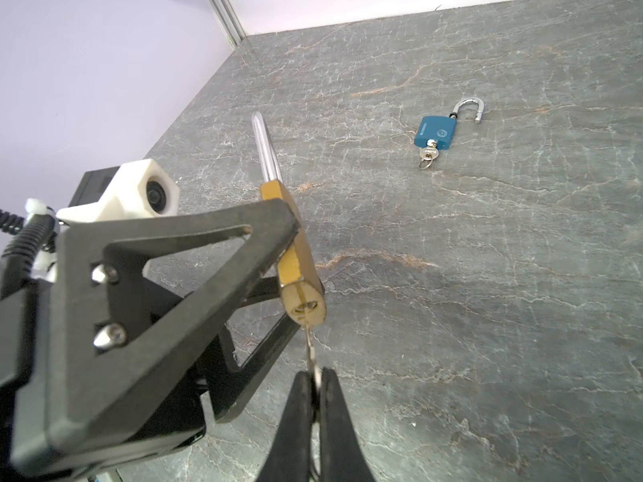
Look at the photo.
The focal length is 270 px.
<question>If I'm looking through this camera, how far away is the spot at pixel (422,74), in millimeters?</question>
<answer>377 mm</answer>
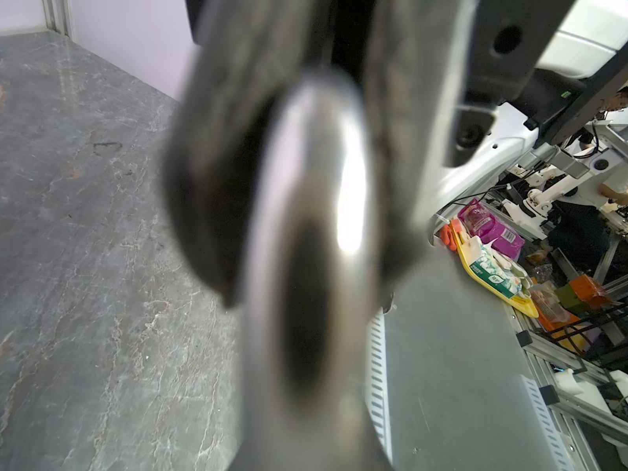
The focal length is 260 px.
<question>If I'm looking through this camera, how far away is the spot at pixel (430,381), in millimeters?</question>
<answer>443 mm</answer>
